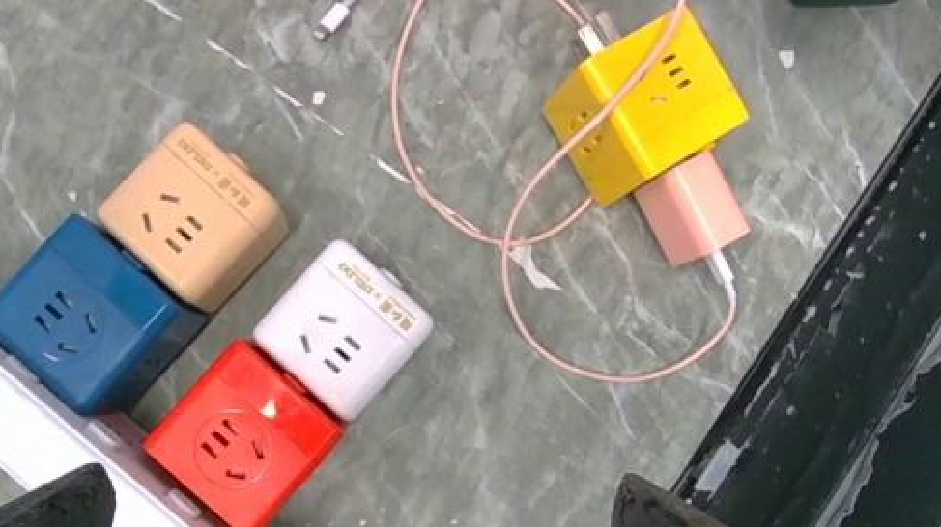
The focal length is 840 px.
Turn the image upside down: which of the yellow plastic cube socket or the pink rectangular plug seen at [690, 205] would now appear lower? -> the yellow plastic cube socket
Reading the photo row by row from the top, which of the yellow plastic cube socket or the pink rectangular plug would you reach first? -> the yellow plastic cube socket
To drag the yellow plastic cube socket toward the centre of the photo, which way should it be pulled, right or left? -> left
